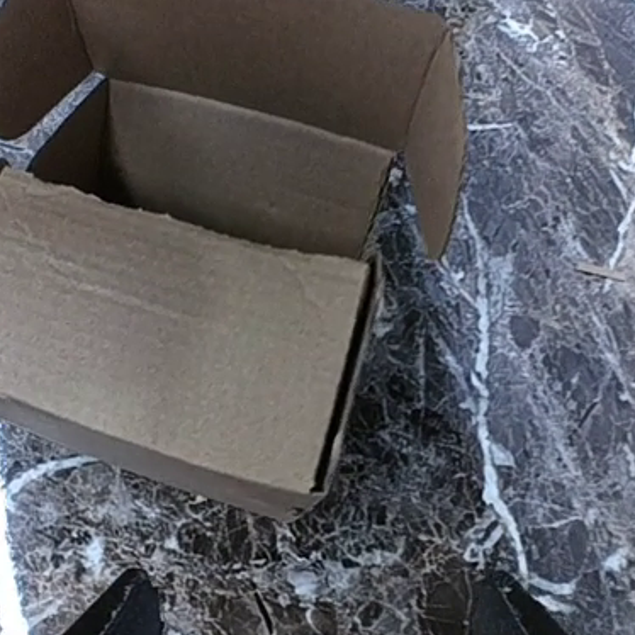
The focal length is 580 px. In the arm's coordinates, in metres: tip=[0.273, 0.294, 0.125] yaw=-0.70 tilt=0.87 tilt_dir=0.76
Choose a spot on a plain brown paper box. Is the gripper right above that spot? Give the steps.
Plain brown paper box: pixel (157, 301)
Going straight down, the gripper lands at: (280, 574)
Offset right in the image: about -0.036 m
Offset up in the image: about 0.064 m
Image right, in the arm's axes = (cos(yaw), sin(yaw)) = (cos(-0.70), sin(-0.70)) = (0.765, -0.644)
Image up, in the arm's axes = (-sin(yaw), cos(yaw)) = (0.644, 0.765)
Move = offset right * image right + offset up * image up = -0.036 * (0.765, -0.644) + 0.064 * (0.644, 0.765) = (0.014, 0.072) m
Goal = tip + move = (0.273, 0.294) + (0.014, 0.072) = (0.287, 0.366) m
Length of the move = sqrt(0.014^2 + 0.072^2) = 0.073 m
Lined up (within 0.02 m)? 0.073 >= 0.02, so no
